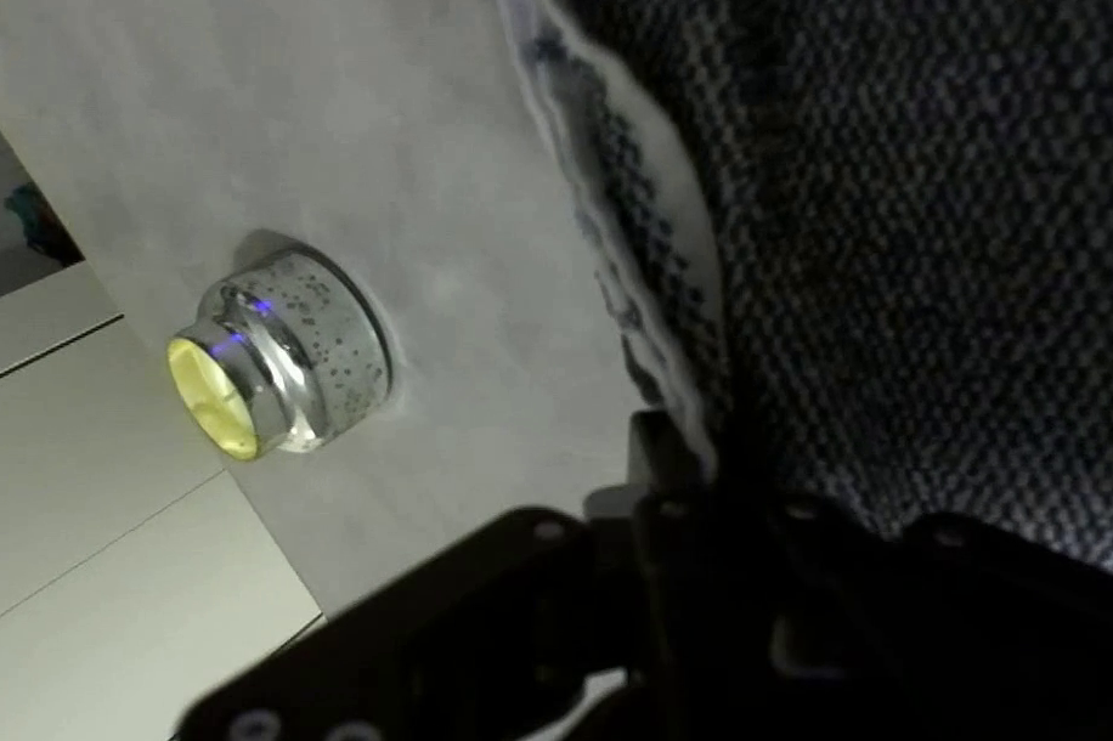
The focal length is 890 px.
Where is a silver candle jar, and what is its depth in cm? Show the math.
Position in the image: (297, 356)
Edge pixels: (187, 408), (370, 308)
Span in the image = sqrt((370 - 187)^2 + (408 - 308)^2) = 209 px
Real span: about 8.9 cm
Distance from the camera = focal length * real span / span in the image = 890 * 8.9 / 209 = 37.9 cm
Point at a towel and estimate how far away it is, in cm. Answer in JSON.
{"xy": [1007, 235], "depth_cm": 15.4}
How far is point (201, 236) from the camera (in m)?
0.437
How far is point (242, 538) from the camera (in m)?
1.889
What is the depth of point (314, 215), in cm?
36.0
